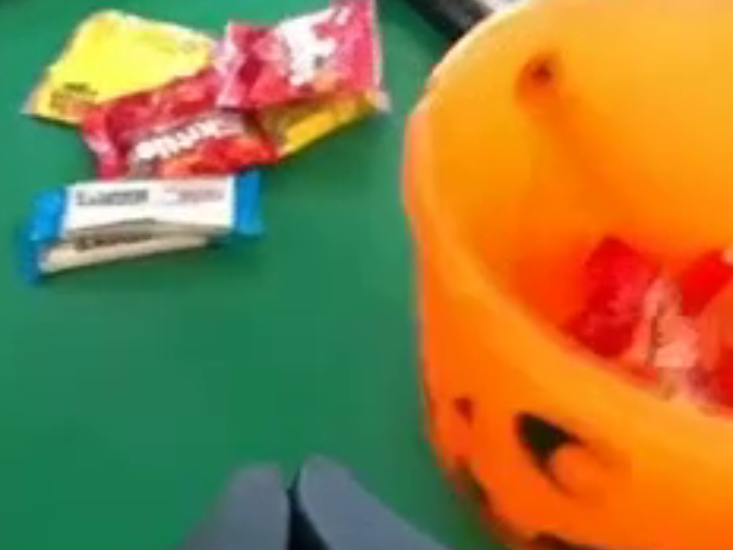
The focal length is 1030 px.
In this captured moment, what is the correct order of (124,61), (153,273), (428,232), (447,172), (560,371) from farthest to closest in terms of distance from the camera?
(124,61) > (153,273) > (447,172) > (428,232) > (560,371)

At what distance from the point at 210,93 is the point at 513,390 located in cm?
26.5

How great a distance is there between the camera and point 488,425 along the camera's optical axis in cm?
28.7

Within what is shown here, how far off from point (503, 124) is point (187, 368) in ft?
0.489

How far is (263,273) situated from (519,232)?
109 millimetres

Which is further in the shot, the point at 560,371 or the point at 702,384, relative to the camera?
the point at 702,384

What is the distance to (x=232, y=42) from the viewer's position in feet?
1.648

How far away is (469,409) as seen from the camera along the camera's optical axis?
0.293 metres

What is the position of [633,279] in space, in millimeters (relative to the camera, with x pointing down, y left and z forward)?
(2, -93, 388)

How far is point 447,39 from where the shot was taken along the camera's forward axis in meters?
0.528

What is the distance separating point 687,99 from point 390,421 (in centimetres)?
14.8

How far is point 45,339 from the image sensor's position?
397mm

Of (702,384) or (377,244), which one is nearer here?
(702,384)

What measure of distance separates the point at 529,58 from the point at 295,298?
13.9 centimetres

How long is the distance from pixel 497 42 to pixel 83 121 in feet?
0.763

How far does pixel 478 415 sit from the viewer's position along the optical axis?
29.0 centimetres

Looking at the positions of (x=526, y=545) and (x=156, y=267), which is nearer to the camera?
(x=526, y=545)

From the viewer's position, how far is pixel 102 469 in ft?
1.180

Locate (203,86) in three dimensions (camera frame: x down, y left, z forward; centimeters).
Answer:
(-8.8, 7.7, 47.8)

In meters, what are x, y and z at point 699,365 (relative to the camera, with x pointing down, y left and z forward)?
(0.031, -0.111, 0.370)

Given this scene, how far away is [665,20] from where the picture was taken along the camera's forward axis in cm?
34.0

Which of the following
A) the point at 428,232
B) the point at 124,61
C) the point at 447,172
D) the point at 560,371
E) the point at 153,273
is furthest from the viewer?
the point at 124,61

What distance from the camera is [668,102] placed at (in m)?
0.361
